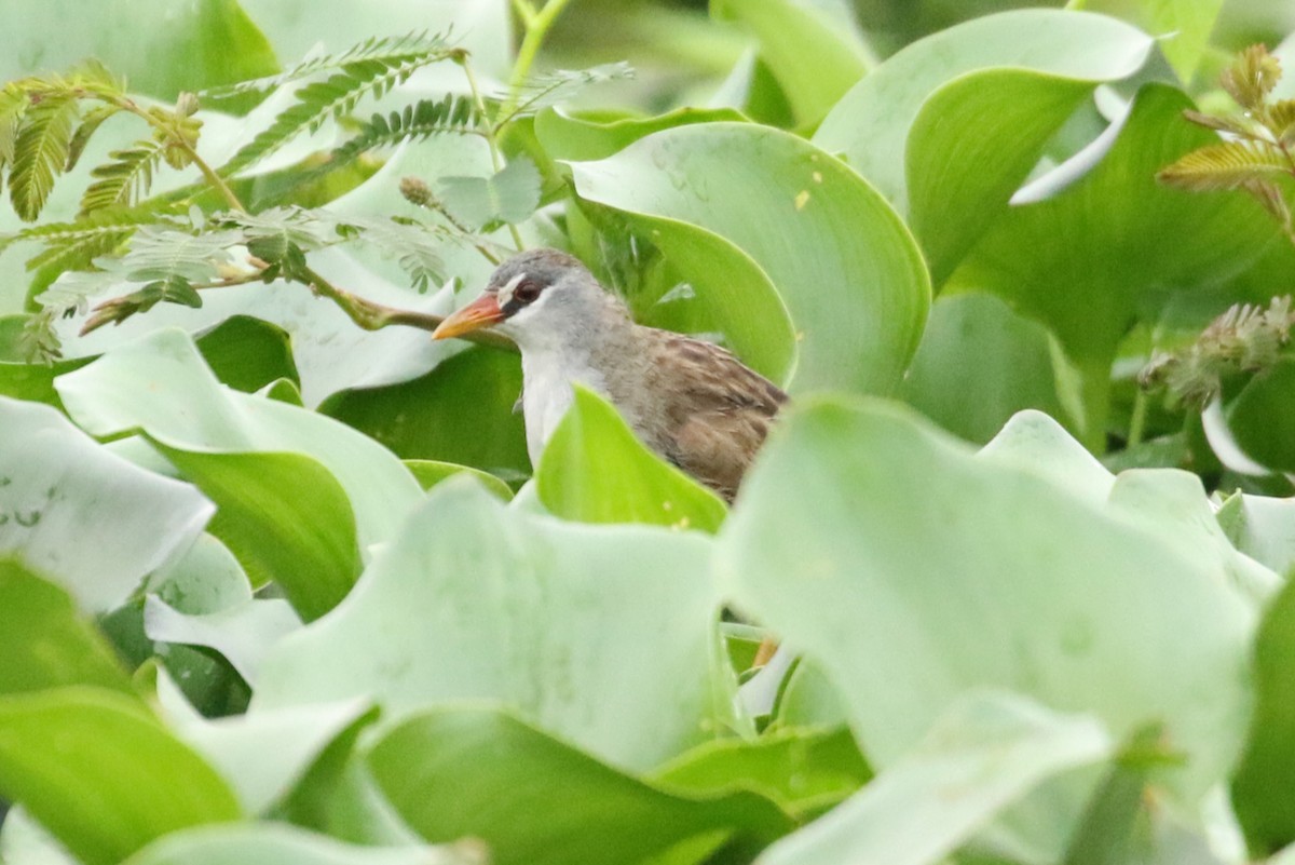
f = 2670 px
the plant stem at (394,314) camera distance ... 82.7 cm.
